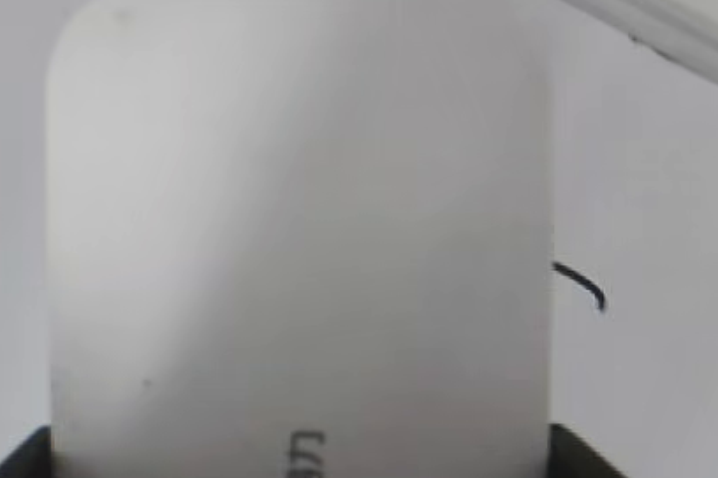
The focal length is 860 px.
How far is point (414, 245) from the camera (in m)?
0.101
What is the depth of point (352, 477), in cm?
10.3
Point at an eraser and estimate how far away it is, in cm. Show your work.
Position in the image: (301, 391)
Edge pixels: (51, 363), (548, 363)
Size in the image = 548 − 51 = 497 px
Actual size ≈ 5.9 cm
Distance from the camera = focal length × actual size ÷ size in the image = 860 × 5.9 ÷ 497 = 10.2 cm
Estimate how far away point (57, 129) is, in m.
0.100
